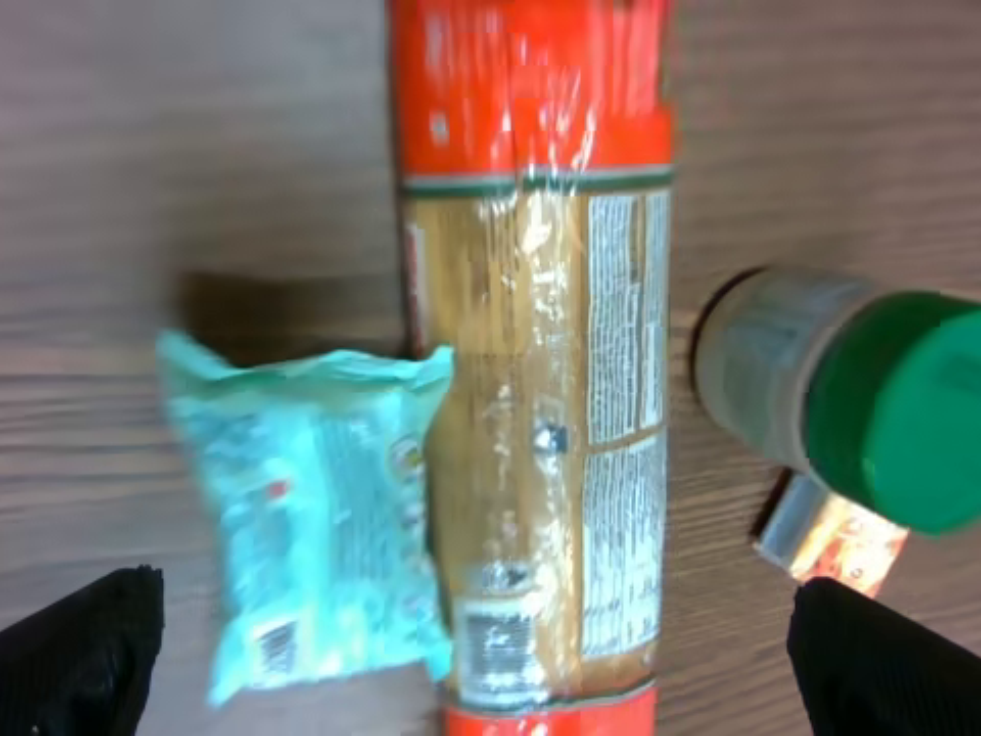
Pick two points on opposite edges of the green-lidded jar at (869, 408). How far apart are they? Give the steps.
Physical size ≈ 5.8 cm
Endpoints: (850, 497), (895, 293)
Apparent size = sqrt((895 - 850)^2 + (497 - 293)^2) = 209 px
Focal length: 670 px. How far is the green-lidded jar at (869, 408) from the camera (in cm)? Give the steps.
Distance from the camera = focal length * physical size / apparent size = 670 * 5.8 / 209 = 18.6 cm
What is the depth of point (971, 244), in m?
0.270
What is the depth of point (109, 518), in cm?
20.6
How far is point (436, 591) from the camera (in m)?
0.225
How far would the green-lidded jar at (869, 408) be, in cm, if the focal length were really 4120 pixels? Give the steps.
Distance from the camera = focal length * physical size / apparent size = 4120 * 5.8 / 209 = 114.3 cm
